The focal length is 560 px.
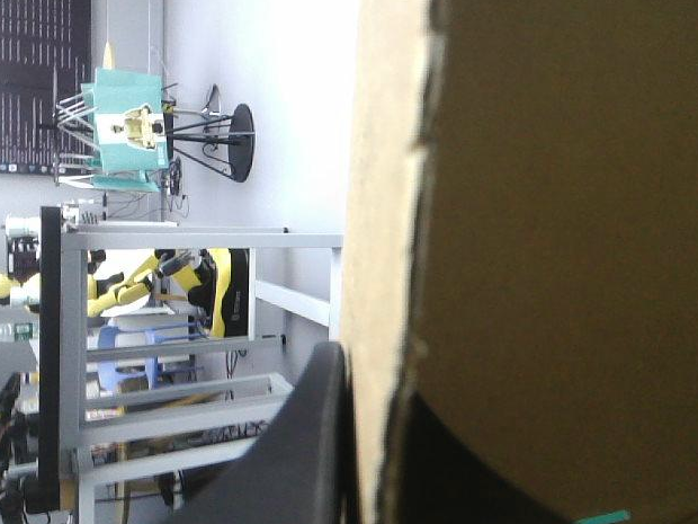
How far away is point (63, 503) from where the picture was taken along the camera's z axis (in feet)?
4.302

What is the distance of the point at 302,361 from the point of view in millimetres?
2609

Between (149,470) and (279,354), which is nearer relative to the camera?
(149,470)

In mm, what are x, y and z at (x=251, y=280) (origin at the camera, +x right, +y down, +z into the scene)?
(-508, 93, 2913)

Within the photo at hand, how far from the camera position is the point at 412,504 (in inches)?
2.54

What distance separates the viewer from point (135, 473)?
1.384 m

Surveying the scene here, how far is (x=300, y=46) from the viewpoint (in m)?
2.380

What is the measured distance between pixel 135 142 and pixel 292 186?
1010 millimetres

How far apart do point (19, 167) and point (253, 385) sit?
7.205 ft

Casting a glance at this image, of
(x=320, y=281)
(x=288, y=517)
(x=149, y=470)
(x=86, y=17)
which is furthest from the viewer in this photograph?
(x=86, y=17)

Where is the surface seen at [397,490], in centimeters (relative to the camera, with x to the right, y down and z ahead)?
(0.6, 2.7, 6.7)

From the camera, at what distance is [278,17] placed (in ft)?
8.447

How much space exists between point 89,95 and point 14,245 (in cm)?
86.3

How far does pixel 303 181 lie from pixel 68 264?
1.189 m

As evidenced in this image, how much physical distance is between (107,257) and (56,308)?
2.098 metres

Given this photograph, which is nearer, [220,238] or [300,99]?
[220,238]

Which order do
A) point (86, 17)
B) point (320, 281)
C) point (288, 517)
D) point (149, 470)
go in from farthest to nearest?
point (86, 17), point (320, 281), point (149, 470), point (288, 517)

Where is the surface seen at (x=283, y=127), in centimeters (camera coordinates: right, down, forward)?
(-30.9, -63.0, 258.6)

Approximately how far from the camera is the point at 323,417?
0.086m

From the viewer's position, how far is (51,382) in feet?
4.167

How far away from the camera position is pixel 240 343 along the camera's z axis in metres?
2.962

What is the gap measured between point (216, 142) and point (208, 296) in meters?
0.919
